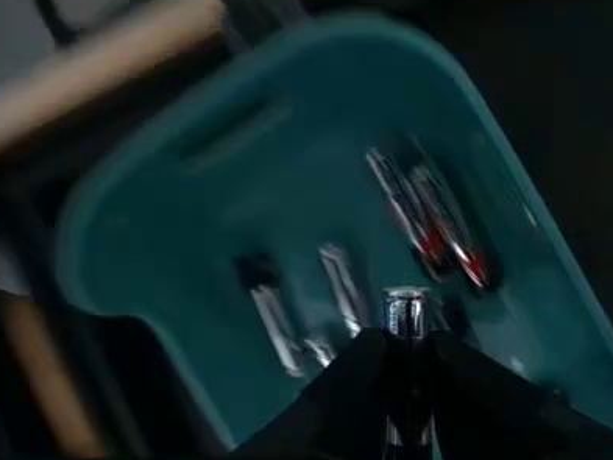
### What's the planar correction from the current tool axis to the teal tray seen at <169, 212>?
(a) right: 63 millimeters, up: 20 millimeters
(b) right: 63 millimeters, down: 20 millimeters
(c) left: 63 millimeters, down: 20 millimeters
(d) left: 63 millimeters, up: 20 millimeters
(d) left: 63 millimeters, up: 20 millimeters

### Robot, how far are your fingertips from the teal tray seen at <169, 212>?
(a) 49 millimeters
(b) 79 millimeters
(b) 79 millimeters

